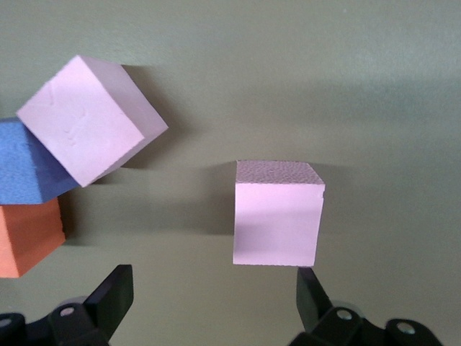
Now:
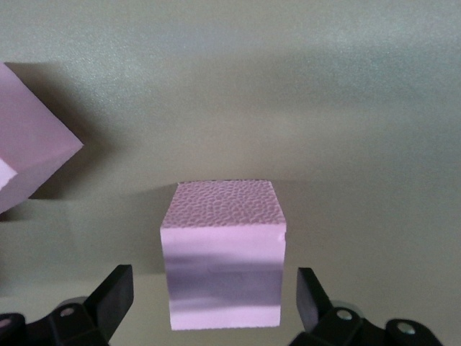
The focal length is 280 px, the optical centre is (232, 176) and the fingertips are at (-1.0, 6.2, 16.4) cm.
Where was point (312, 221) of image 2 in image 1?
[338, 197]
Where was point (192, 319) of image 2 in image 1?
[249, 256]
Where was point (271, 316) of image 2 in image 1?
[309, 257]
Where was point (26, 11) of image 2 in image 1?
[141, 29]
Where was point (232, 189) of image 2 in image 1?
[280, 166]
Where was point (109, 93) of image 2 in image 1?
[192, 89]
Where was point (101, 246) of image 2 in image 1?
[171, 208]
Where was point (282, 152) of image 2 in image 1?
[317, 142]
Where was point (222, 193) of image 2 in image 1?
[273, 167]
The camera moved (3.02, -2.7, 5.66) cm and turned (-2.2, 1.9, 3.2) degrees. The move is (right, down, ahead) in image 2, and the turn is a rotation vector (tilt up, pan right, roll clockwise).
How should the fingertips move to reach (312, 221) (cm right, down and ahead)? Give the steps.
Same point in image 1: (338, 197)
Lens distortion: small
With the camera's turn undone = (338, 197) rotated by (2.2, -1.9, -3.2) degrees = (328, 180)
Disparity in y = 180 - 221 = -41 px
Pixels from centre = 180 - 176 = 4 px
Depth = (focal length · move down - pixels from centre · move ahead) / disparity = (280 · (-2.7) - 4 · 5.66) / (-41) = (-756 - 22.64) / (-41) = -778.64 / (-41) = 19.0 cm
Right of the camera = (x - centre x) · depth / focal length = (312 - 232) · 19.0 / 280 = 5.4 cm
Down from the camera = (y - centre y) · depth / focal length = (221 - 176) · 19.0 / 280 = 3.1 cm
Offset = (right, down, depth) - fingertips = (5.4, 3.1, 19.0) - (-1.0, 6.2, 16.4) = (6.4, -3.1, 2.6) cm
Is that point where the fingertips would close? no
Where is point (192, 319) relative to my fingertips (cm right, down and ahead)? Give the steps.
Same point in image 1: (249, 256)
Lens distortion: small
With the camera's turn undone = (249, 256) rotated by (2.2, -1.9, -3.2) degrees = (244, 244)
Disparity in y = 244 - 319 = -75 px
Pixels from centre = 244 - 176 = 68 px
Depth = (focal length · move down - pixels from centre · move ahead) / disparity = (280 · (-2.7) - 68 · 5.66) / (-75) = (-756 - 384.88) / (-75) = -1140.88 / (-75) = 15.2 cm
Right of the camera = (x - centre x) · depth / focal length = (192 - 232) · 15.2 / 280 = -2.2 cm
Down from the camera = (y - centre y) · depth / focal length = (319 - 176) · 15.2 / 280 = 7.8 cm
Offset = (right, down, depth) - fingertips = (-2.2, 7.8, 15.2) - (-1.0, 6.2, 16.4) = (-1.2, 1.6, -1.2) cm
Is that point where the fingertips would close? maybe
